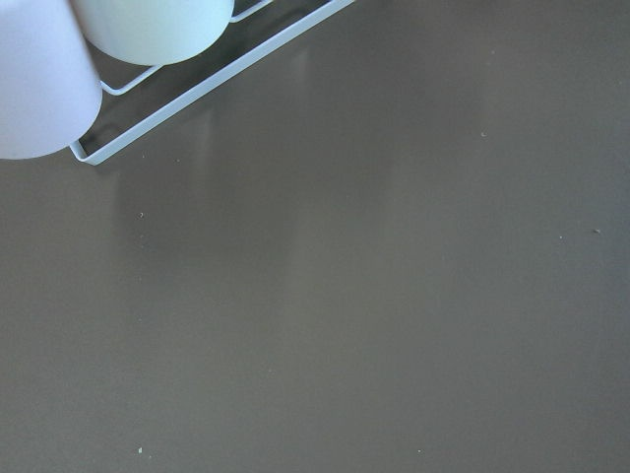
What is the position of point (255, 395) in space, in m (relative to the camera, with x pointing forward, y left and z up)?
(0.288, 0.038, -0.098)

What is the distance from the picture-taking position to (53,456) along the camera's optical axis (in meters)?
0.297

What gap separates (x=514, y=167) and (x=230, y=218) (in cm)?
17.9

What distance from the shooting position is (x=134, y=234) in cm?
29.7

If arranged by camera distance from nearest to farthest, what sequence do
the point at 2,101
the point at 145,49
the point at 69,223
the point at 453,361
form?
the point at 2,101 → the point at 145,49 → the point at 453,361 → the point at 69,223

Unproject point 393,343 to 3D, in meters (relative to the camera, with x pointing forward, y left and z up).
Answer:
(0.283, -0.048, -0.064)

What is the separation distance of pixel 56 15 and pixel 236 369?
21.0cm

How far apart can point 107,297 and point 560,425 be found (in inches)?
11.52

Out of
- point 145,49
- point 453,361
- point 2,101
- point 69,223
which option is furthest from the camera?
point 69,223

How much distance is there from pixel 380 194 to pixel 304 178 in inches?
1.92

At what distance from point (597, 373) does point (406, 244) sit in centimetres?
13.7

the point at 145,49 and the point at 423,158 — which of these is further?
the point at 423,158

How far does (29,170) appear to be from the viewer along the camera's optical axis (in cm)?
30.3

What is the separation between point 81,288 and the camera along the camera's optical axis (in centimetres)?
29.9

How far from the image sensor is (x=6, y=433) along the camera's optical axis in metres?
0.300

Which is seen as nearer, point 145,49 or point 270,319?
point 145,49

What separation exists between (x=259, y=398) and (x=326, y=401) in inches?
1.66

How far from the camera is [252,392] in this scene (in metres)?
0.288

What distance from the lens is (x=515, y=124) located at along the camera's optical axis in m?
0.281

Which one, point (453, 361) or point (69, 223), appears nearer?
point (453, 361)

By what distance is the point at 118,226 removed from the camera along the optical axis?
11.73 inches

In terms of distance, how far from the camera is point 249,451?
28.8 cm

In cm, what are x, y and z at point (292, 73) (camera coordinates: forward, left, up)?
(29.2, 1.4, 10.6)
